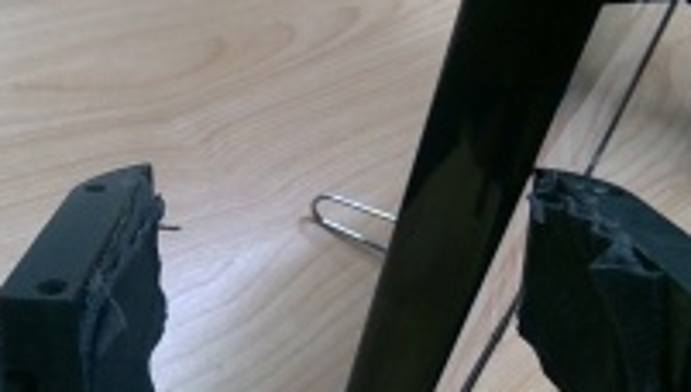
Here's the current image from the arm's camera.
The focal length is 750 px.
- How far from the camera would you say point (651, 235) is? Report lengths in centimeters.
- About 8.9cm
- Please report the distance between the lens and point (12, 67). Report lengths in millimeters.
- About 262mm
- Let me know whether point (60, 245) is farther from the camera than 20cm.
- No
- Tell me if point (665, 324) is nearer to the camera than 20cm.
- Yes
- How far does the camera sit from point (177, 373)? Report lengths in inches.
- About 8.7in
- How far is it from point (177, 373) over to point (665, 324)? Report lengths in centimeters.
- About 16.9cm
